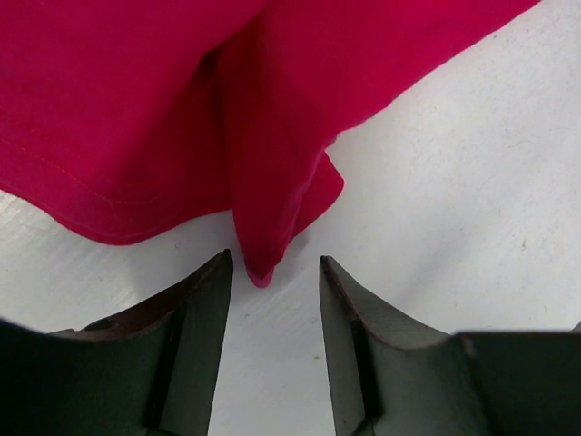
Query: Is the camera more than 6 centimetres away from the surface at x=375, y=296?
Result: Yes.
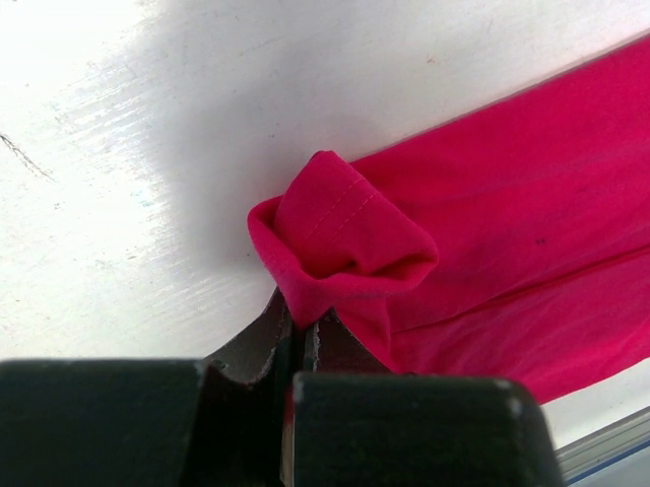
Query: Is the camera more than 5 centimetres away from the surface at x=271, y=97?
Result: Yes.
